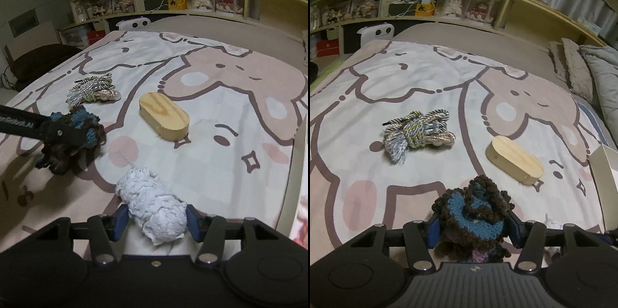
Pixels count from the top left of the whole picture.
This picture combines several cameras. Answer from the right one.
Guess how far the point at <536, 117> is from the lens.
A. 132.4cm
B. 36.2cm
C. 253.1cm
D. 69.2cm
B

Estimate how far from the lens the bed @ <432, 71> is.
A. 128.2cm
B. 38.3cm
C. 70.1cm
B

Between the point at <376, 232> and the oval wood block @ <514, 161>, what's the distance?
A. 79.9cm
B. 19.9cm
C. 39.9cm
B

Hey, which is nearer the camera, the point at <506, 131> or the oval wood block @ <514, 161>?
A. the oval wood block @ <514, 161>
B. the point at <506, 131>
A

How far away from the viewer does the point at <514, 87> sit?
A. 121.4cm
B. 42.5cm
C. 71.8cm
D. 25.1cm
B

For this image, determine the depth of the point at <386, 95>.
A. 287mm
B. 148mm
A

